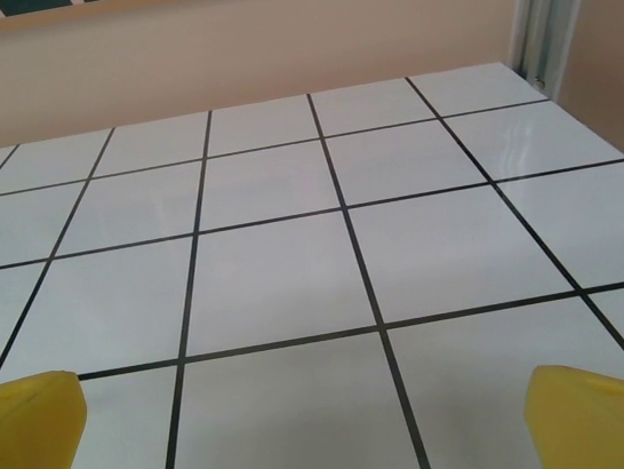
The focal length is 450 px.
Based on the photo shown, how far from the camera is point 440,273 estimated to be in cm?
24.8

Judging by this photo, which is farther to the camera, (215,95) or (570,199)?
(215,95)

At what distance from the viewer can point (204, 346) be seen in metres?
0.23

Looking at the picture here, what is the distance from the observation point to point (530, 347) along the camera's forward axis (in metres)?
0.21

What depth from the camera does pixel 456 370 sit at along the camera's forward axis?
0.20 meters

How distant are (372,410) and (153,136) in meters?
0.33

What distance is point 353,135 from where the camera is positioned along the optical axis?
378 mm

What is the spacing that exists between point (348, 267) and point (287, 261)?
0.04 metres

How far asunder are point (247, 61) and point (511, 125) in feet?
0.83

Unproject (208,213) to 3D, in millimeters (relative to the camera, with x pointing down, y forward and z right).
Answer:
(-15, 315, -73)

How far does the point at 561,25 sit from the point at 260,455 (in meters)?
0.46

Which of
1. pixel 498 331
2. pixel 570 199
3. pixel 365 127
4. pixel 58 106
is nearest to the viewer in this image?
pixel 498 331

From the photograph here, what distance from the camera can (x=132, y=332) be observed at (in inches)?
9.39

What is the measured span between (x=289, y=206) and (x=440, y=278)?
115mm

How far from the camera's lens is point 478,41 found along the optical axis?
46.5 centimetres

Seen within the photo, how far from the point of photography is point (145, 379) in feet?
0.71

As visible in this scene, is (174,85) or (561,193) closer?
(561,193)

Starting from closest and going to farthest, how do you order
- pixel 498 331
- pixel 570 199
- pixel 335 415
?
pixel 335 415
pixel 498 331
pixel 570 199

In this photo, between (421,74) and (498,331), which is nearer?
(498,331)

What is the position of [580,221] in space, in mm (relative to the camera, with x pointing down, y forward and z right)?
(-8, 268, 156)

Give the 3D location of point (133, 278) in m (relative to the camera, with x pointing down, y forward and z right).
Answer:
(0.027, 0.271, -0.109)

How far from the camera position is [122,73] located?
1.434 feet

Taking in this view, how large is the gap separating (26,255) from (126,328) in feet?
0.39
